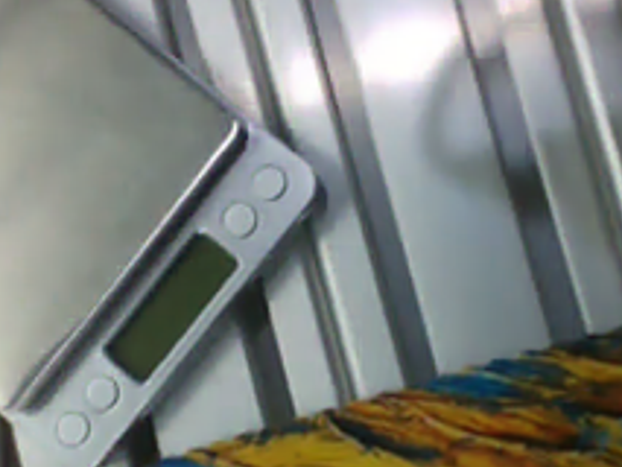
**Question:** From the viewpoint of this shot, is the silver pocket scale seen at (36, 188) under 30 centimeters away? (yes/no)
**Answer:** No.

**Question:** So how far away from us is the spot at (106, 135) in this picture?
**Answer:** 35.1 centimeters.

**Question:** Depth reading at the spot at (343, 337)?
**Answer:** 35.1 centimeters.

**Question:** Along the viewing direction, how far away is the spot at (421, 307)?
**Answer:** 34.8 centimeters.

**Question:** How much distance separates the camera from the spot at (360, 380)?
**Answer:** 34.9 centimeters.

**Question:** Estimate depth: the spot at (185, 179).
**Answer:** 34.7 centimeters.

